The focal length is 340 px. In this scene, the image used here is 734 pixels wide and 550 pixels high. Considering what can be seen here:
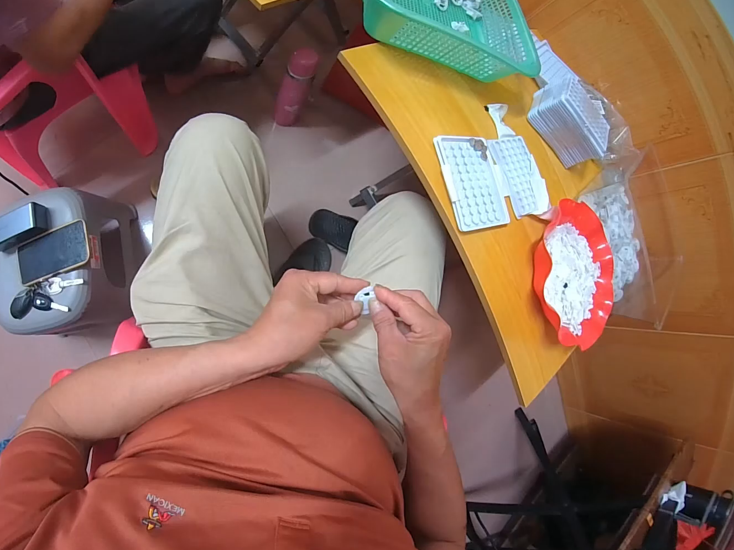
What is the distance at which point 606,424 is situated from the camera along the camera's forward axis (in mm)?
1234

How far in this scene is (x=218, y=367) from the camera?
0.267 metres

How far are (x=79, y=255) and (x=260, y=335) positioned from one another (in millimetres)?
388

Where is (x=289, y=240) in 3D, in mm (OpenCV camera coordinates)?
(-195, -90, 849)

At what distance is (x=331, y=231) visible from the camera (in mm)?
883

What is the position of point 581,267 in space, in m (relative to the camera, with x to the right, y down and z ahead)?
(0.369, -0.018, 0.498)

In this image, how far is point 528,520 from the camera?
44.46 inches

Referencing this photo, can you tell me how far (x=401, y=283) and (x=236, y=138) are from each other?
297mm

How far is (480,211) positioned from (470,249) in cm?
5.5

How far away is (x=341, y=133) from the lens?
3.143 feet

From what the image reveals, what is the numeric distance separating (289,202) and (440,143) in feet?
1.750

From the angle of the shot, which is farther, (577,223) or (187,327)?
(577,223)

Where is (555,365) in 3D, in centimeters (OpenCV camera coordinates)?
(33.9, 15.2, 52.2)

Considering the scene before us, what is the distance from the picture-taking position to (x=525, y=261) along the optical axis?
0.488 m

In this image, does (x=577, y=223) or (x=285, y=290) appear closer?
(x=285, y=290)

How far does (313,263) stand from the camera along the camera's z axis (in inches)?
33.17

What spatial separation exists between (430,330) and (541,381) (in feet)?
1.080

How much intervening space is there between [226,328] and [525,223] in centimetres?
45.8

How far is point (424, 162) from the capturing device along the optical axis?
0.421m

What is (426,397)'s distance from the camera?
32.4 cm
